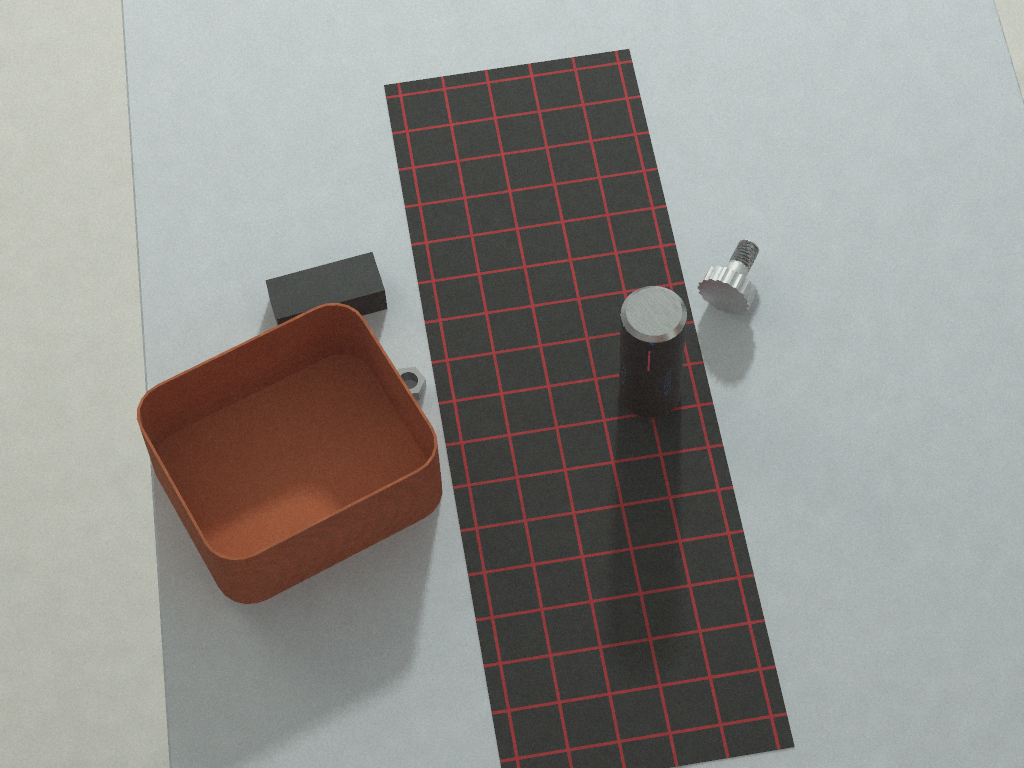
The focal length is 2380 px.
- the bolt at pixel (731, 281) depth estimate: 6.6 ft.
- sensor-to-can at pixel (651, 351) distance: 6.2 ft.
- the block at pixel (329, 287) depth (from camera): 6.7 ft.
